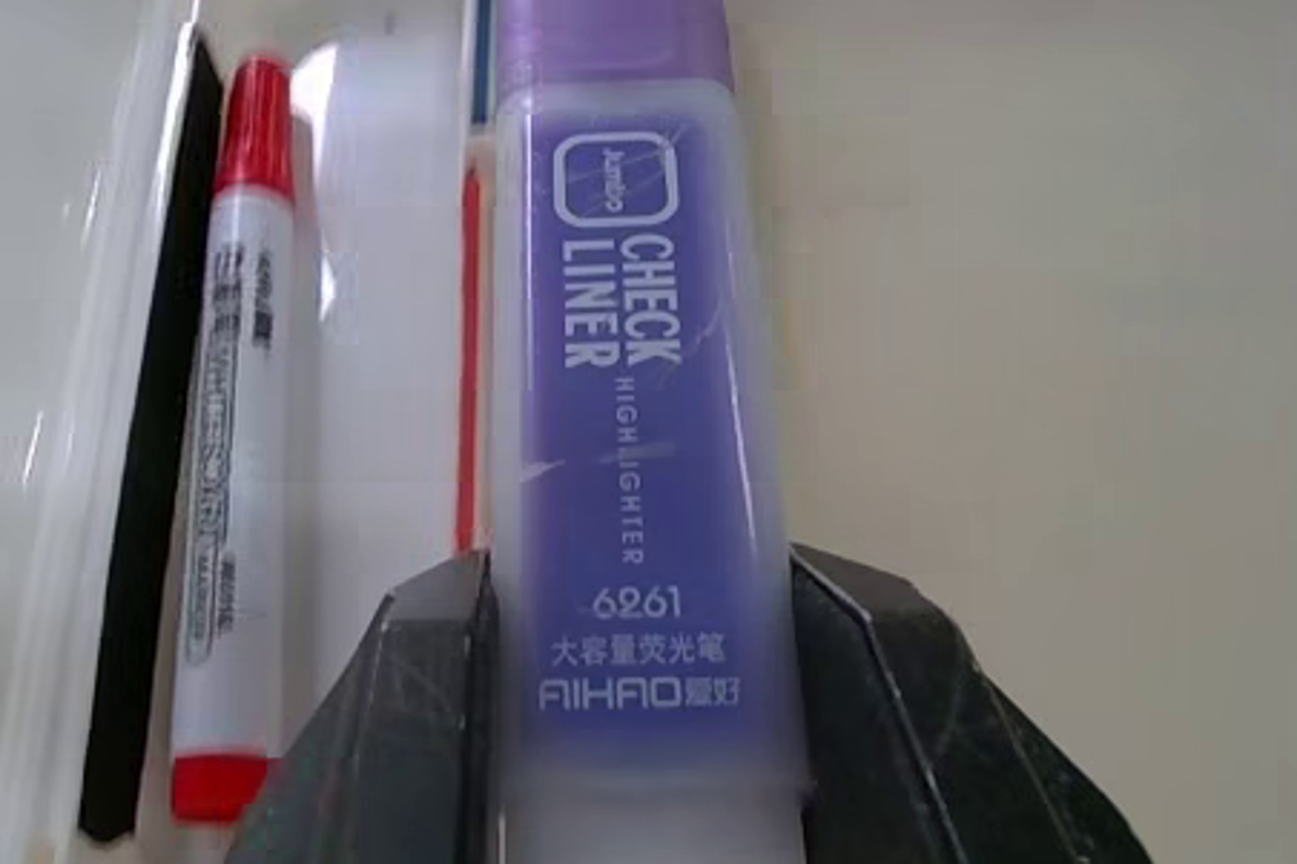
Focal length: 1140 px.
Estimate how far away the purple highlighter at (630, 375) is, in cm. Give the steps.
True size ≈ 2.4 cm
Edge pixels: (496, 380), (763, 371)
Size in the image = √((763 - 496)² + (380 - 371)²) = 267 px
Distance from the camera = focal length × true size / size in the image = 1140 × 2.4 / 267 = 10.2 cm
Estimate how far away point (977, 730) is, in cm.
7.1
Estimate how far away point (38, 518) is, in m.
0.159
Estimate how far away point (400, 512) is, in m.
0.164
